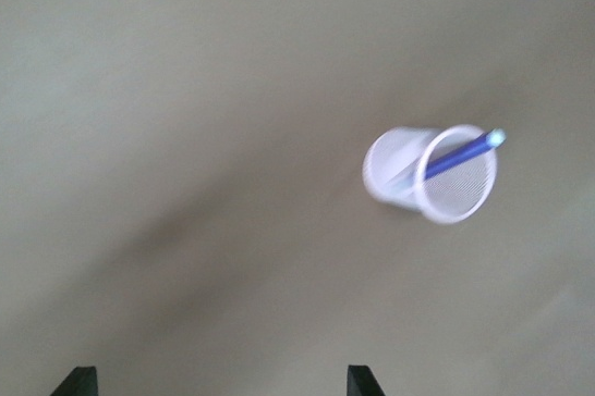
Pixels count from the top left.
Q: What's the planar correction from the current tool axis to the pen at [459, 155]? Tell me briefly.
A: Go 20.9 cm to the right and 9.9 cm up.
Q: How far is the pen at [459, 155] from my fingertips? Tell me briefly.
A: Close to 33.7 cm.
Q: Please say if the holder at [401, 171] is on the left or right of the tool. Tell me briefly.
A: Easy: right.
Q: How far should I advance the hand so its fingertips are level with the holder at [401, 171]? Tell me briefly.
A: Something like 27.2 cm.
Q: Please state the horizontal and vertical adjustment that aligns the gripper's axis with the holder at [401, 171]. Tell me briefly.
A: Shift 16.4 cm to the right and 8.4 cm up.
